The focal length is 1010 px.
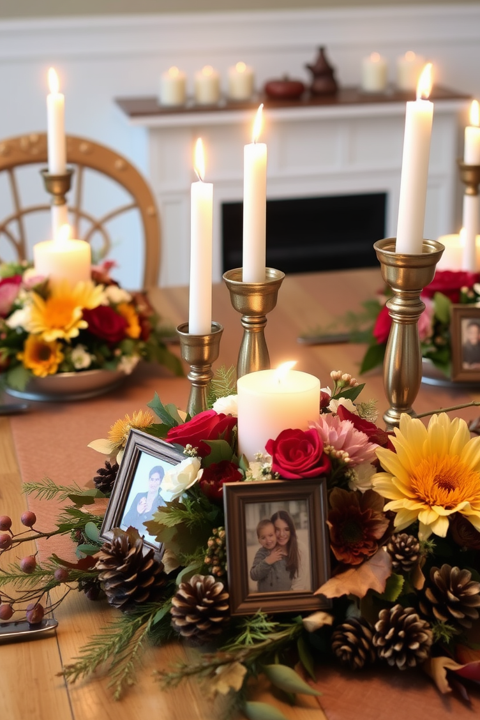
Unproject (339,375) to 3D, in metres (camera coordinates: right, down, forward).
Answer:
(0.10, 0.01, 0.99)

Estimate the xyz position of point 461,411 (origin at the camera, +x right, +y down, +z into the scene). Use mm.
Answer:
(306, 71, 1386)

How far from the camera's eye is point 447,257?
1525 millimetres

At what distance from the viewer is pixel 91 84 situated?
10.8 feet

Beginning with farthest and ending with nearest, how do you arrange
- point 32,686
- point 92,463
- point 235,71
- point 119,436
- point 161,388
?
1. point 235,71
2. point 161,388
3. point 92,463
4. point 119,436
5. point 32,686

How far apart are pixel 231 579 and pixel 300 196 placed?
2.65 m

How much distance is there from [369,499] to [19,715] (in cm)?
33

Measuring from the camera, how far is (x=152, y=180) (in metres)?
3.14

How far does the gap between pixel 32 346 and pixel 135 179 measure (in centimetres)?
80

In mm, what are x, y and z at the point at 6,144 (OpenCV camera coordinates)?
(-476, -440, 2051)

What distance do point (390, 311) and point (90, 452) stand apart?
507mm

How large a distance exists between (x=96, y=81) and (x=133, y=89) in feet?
0.41

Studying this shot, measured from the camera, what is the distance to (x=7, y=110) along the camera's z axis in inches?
128

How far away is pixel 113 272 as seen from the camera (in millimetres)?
3535

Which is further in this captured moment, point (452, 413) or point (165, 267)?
point (165, 267)

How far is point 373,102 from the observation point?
3185mm

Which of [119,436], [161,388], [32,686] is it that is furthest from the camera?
[161,388]

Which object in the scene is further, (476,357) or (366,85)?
(366,85)

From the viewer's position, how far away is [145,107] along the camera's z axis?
3.12m

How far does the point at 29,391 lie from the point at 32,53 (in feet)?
6.79

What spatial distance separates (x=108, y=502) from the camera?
96 cm

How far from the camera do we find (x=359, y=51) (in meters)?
3.52

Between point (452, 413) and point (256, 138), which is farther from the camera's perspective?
point (452, 413)
